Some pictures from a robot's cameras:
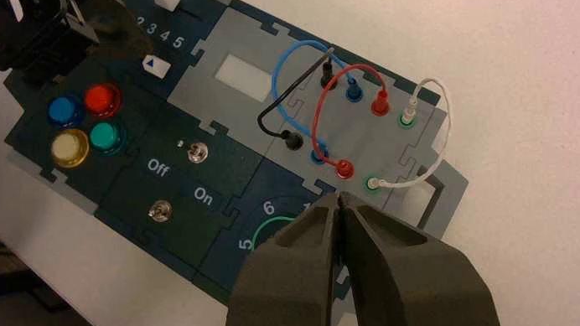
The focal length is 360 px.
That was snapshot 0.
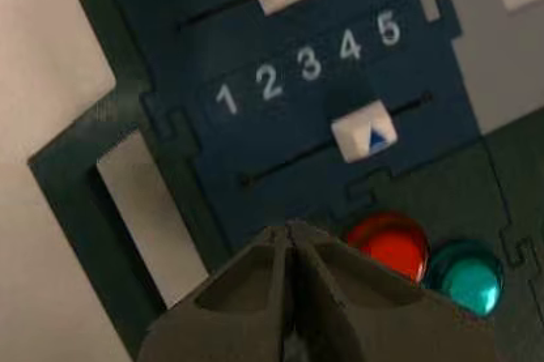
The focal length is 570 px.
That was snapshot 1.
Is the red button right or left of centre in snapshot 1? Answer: Right
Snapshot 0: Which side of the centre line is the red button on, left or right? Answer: Left
